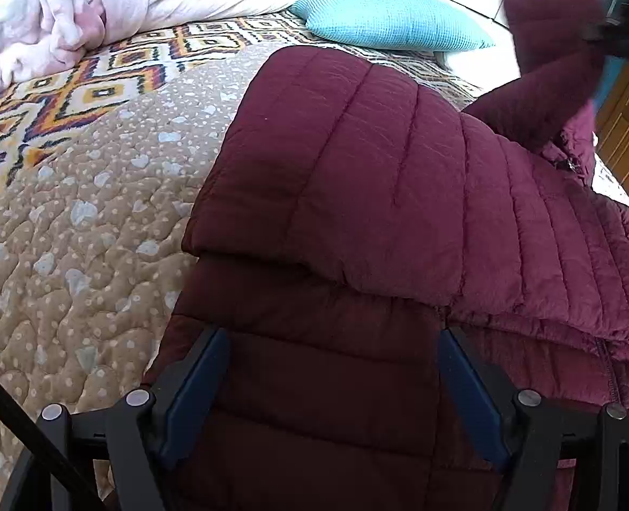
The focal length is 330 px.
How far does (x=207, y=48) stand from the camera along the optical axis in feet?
1.327

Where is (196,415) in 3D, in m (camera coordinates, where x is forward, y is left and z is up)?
(0.079, 0.033, -0.044)

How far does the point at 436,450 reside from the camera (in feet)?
0.323

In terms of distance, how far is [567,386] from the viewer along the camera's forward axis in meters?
0.126

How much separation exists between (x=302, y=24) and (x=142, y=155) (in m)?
0.701

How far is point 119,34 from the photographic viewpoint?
36.5 cm

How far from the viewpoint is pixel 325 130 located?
146mm

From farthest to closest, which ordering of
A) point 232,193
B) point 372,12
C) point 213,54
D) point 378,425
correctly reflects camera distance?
1. point 372,12
2. point 213,54
3. point 232,193
4. point 378,425

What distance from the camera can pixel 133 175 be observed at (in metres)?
0.179

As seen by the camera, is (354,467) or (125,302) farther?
(125,302)

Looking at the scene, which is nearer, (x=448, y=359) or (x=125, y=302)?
(x=448, y=359)

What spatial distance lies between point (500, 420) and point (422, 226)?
87mm

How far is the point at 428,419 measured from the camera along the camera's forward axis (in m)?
0.105

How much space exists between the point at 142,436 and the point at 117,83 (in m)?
0.368

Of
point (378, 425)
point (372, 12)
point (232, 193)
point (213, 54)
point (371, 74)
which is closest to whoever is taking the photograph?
point (378, 425)

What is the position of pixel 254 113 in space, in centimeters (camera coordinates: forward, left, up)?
(15.1, 3.0, 6.9)

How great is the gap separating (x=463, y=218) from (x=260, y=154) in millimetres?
96

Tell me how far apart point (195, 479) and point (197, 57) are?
18.14 inches

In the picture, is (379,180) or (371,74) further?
(371,74)

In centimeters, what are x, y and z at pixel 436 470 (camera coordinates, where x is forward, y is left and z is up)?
(9.4, -4.2, -7.7)

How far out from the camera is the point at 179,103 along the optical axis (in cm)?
25.5

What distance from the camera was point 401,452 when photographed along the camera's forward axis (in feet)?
0.316

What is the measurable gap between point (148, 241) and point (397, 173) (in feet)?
0.411
